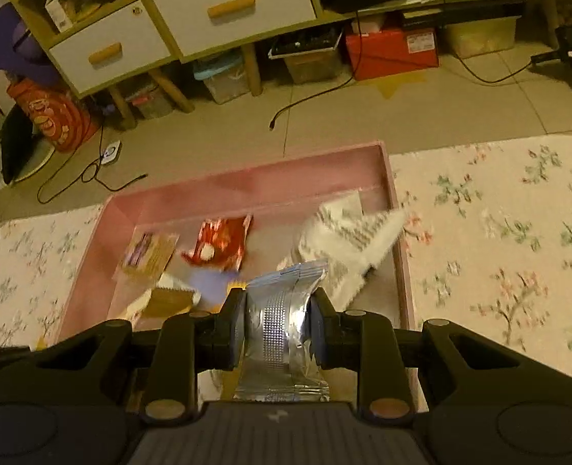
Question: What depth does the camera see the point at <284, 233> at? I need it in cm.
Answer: about 30.6 cm

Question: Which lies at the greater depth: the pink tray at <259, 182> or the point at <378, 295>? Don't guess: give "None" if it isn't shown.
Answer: the pink tray at <259, 182>

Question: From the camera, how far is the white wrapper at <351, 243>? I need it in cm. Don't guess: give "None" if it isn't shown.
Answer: about 22.0 cm

